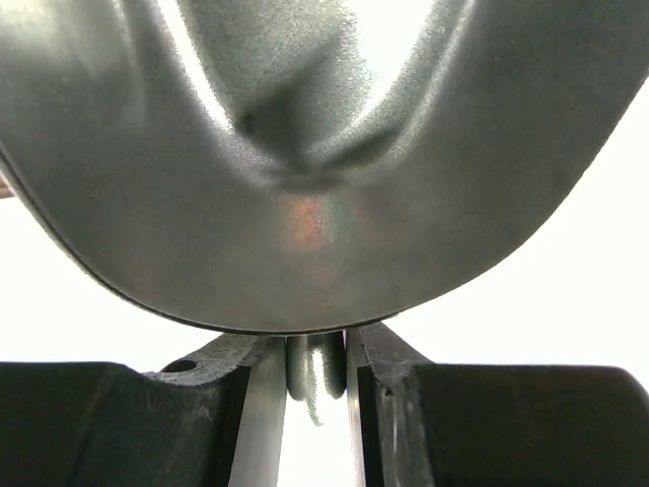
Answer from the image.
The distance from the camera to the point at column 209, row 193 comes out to 9.9 centimeters.
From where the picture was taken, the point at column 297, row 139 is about 10.9 centimeters away.
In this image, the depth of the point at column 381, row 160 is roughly 10.7 centimeters.
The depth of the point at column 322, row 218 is 10.9 centimeters.
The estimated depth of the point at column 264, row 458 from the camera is 8.8 centimeters.
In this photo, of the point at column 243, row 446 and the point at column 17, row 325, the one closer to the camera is the point at column 243, row 446.
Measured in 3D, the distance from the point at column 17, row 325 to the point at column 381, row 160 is 47.0 centimeters.
